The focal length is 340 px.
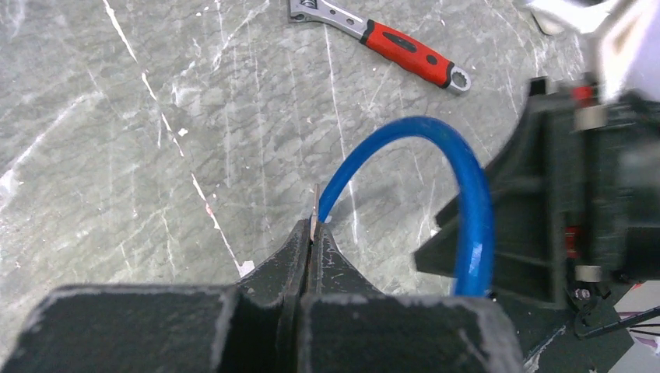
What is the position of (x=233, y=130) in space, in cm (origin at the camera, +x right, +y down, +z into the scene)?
(-8.3, -5.0, 29.2)

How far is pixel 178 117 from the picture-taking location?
281 mm

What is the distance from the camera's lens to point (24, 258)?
22.4 cm

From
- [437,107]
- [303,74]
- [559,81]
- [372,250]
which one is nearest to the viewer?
[372,250]

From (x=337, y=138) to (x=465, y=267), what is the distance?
208 mm

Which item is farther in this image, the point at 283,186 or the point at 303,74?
the point at 303,74

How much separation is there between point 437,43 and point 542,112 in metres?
0.297

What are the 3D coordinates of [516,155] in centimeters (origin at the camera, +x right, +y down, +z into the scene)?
(8.4, -1.5, 15.0)

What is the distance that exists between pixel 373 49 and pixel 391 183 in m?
0.149

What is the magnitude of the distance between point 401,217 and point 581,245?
16.3cm

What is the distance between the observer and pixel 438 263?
20.1 centimetres

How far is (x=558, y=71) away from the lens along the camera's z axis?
44.6cm

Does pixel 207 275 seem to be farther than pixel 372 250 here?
No

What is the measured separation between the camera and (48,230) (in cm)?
23.3

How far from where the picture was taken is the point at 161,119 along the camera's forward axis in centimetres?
27.6

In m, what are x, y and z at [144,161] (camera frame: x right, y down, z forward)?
(-0.146, -0.022, 0.264)

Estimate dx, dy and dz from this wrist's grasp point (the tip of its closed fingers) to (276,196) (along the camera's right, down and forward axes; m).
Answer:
(-0.039, -0.011, 0.137)

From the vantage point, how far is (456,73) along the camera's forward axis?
0.378 m

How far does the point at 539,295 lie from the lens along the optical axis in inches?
6.47

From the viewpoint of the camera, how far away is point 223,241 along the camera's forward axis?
0.264 meters

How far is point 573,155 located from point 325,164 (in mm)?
201

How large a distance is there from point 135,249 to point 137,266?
0.013 metres

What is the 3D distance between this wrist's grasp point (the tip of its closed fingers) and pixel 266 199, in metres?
0.142

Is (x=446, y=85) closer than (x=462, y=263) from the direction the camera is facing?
No

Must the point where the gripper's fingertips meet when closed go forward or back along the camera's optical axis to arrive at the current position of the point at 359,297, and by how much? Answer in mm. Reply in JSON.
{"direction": "back", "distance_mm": 115}

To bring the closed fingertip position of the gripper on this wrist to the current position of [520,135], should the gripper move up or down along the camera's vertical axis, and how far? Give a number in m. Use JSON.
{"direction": "up", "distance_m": 0.041}

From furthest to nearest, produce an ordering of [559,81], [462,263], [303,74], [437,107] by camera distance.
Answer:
[559,81], [437,107], [303,74], [462,263]
